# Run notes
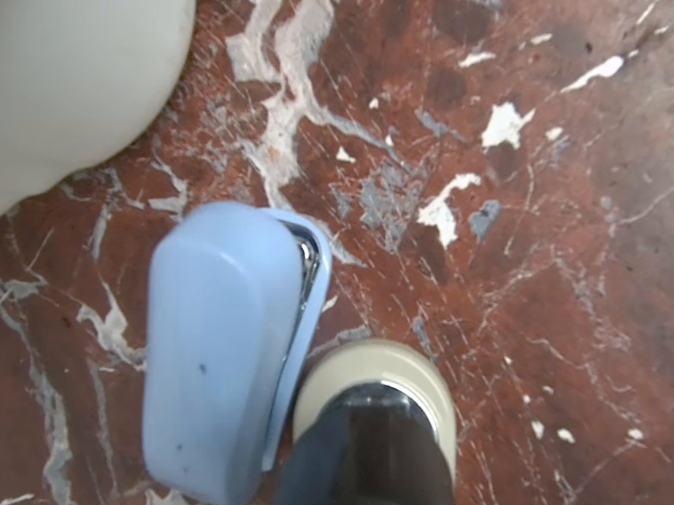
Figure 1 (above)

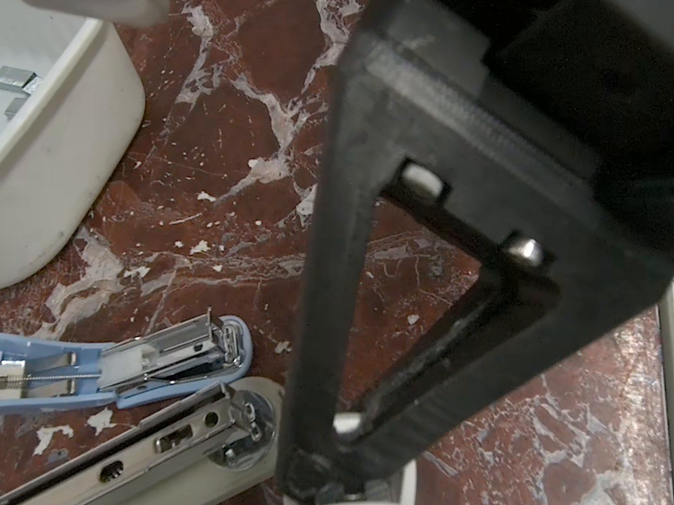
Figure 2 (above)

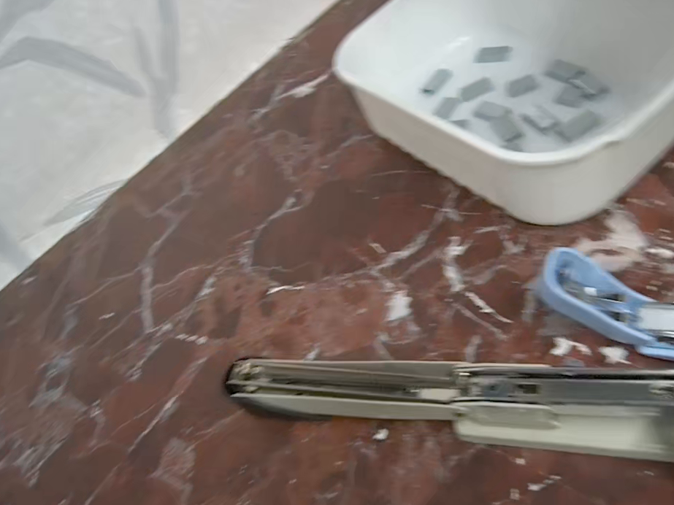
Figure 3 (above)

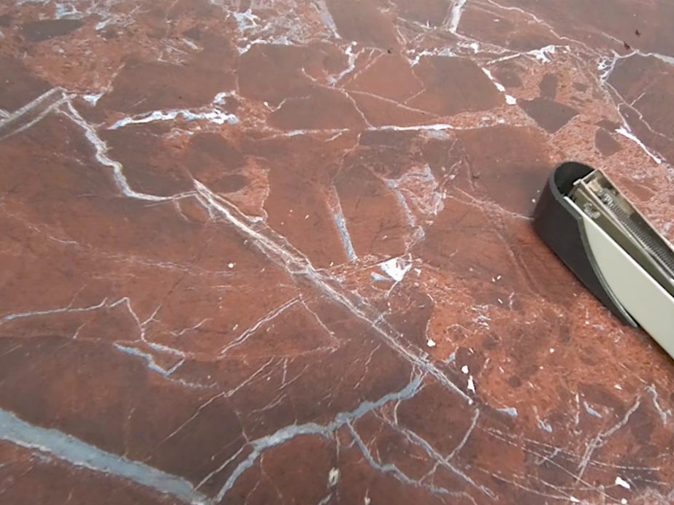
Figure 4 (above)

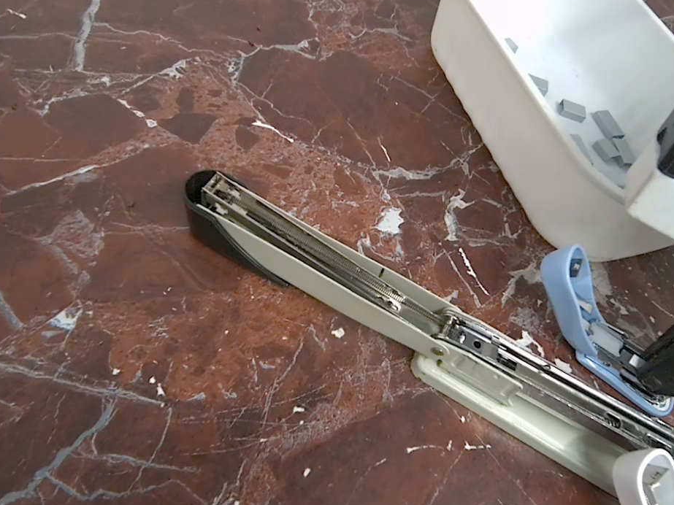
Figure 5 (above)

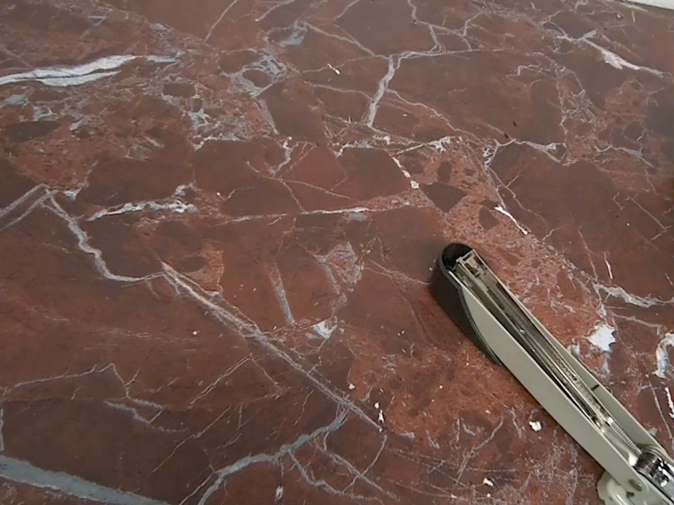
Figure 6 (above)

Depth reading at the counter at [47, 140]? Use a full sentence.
The distance between the lens and the counter at [47, 140] is 30.0cm.
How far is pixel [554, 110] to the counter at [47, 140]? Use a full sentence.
The direct distance between pixel [554, 110] and the counter at [47, 140] works out to 36.8cm.
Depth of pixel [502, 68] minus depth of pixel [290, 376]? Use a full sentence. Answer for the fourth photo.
Relative to pixel [290, 376], pixel [502, 68] is further back by 9.5cm.
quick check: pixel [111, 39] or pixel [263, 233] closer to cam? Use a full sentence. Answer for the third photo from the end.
Of pixel [111, 39] and pixel [263, 233], the shallower in depth is pixel [263, 233].
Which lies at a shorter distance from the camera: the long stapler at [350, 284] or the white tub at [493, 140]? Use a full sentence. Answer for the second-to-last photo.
Looking at the long stapler at [350, 284] and the white tub at [493, 140], the camera sits closer to the long stapler.
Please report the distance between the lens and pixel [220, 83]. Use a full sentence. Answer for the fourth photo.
The estimated depth of pixel [220, 83] from the camera is 24.7cm.
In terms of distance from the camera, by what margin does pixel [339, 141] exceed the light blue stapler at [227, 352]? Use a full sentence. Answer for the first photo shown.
The difference in camera distance, pixel [339, 141] minus the light blue stapler at [227, 352], is 3.3cm.
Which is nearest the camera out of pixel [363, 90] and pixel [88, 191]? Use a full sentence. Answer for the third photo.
For pixel [363, 90] versus pixel [88, 191], closer to the camera is pixel [363, 90].
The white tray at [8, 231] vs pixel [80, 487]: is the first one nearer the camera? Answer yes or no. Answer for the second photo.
no
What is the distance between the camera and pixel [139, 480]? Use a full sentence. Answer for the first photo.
The picture puts pixel [139, 480] at a depth of 13.4cm.
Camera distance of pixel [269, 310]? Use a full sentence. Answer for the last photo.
Pixel [269, 310] has a depth from the camera of 26.7cm.
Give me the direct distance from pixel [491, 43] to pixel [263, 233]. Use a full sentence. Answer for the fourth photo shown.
The estimated distance from pixel [263, 233] to pixel [491, 43] is 17.5cm.
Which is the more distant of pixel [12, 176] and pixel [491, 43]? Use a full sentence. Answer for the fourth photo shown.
Looking at pixel [12, 176] and pixel [491, 43], the one further back is pixel [491, 43].
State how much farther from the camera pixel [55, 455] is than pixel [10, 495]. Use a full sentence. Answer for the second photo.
Relative to the camera, pixel [55, 455] is deeper than pixel [10, 495] by 3.4cm.
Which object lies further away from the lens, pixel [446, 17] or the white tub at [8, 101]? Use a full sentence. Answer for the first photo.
Of pixel [446, 17] and the white tub at [8, 101], the camera is farther from pixel [446, 17].
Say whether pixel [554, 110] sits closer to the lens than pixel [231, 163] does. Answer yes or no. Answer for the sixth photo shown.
no
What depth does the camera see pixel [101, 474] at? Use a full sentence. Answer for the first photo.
The camera is separated from pixel [101, 474] by 13.7cm.
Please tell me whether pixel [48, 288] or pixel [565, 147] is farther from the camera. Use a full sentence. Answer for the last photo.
Between pixel [48, 288] and pixel [565, 147], the more distant from the lens is pixel [565, 147].
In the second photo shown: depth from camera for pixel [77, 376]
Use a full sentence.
The camera is separated from pixel [77, 376] by 20.1cm.
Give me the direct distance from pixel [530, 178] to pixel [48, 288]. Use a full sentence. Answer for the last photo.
Pixel [530, 178] and pixel [48, 288] are 31.1cm apart.
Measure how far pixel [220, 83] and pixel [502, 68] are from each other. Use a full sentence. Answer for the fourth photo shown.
The actual distance between pixel [220, 83] and pixel [502, 68] is close to 15.2cm.
